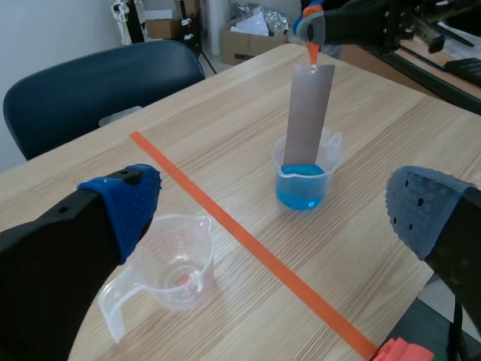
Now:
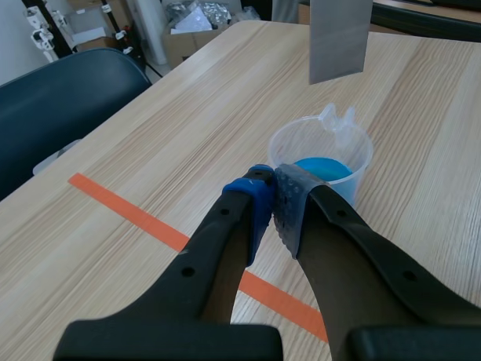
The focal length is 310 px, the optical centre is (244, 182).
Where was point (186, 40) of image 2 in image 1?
[242, 39]
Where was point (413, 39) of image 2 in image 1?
[419, 94]
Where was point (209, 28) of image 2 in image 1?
[265, 34]
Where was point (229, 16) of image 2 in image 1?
[287, 27]
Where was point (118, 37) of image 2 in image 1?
[183, 23]
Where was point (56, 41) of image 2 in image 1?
[130, 15]
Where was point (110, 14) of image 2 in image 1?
[182, 1]
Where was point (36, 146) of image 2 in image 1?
[107, 104]
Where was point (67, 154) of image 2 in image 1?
[131, 117]
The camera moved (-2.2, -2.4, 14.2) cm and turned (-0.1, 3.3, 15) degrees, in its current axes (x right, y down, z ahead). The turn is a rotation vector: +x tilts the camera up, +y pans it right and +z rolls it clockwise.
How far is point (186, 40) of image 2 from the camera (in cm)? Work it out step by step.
In image 1: (242, 39)
Lens distortion: small
Without the rotation = (242, 39) rotated by (0.1, -3.3, -15) degrees = (187, 45)
Shift in y = 45 - 40 = 5 px, too small to triangulate
Depth by eye ≈ 197.2 cm
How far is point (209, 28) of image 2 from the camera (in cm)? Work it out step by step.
In image 1: (265, 34)
Lens distortion: small
Without the rotation = (265, 34) rotated by (0.1, -3.3, -15) degrees = (208, 35)
Shift in y = 35 - 28 = 7 px, too small to triangulate
Depth by eye ≈ 195.9 cm
